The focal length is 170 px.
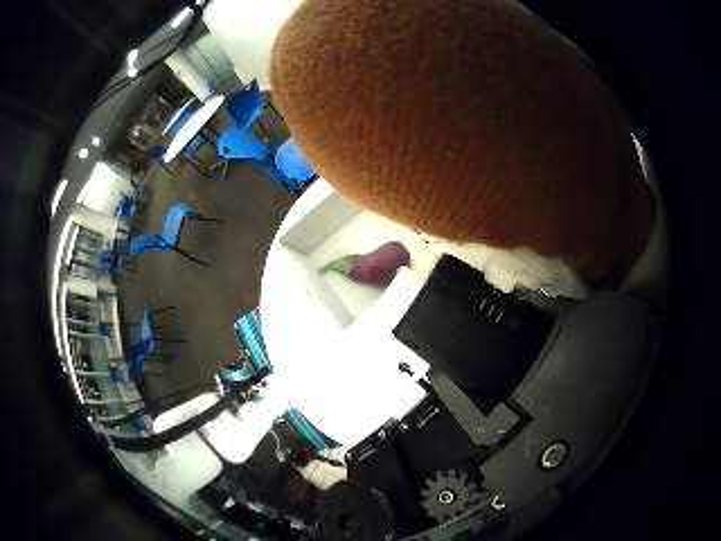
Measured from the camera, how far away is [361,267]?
1.252 ft

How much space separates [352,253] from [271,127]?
2.552 meters

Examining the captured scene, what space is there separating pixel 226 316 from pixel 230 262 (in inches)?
21.33

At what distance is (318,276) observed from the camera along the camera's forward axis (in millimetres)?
435

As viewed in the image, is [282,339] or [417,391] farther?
[282,339]

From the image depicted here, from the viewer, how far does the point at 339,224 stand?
0.450m

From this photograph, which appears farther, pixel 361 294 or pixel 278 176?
pixel 278 176

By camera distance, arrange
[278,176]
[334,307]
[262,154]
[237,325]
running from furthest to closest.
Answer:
[278,176] > [262,154] > [237,325] > [334,307]

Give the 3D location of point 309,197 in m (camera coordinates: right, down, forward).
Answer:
(-0.155, -0.226, 0.513)

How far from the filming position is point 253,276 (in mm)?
1405

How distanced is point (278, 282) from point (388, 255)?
0.335 metres

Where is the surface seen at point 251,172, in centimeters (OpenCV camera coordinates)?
(-128.7, -114.5, 166.3)

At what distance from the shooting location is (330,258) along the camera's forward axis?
18.09 inches

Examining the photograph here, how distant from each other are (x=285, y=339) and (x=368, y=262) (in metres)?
0.334

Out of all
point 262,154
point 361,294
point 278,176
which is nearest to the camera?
point 361,294

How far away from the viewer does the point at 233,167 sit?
172.9 centimetres

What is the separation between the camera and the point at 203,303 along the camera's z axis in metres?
1.415

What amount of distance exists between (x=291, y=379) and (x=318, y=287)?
0.322m

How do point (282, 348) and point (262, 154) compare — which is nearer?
point (282, 348)

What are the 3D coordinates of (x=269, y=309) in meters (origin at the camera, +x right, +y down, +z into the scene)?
(-0.270, 0.131, 0.472)

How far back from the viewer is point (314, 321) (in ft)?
1.477

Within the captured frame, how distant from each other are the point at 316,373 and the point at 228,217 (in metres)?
1.947

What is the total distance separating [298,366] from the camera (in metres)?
0.434
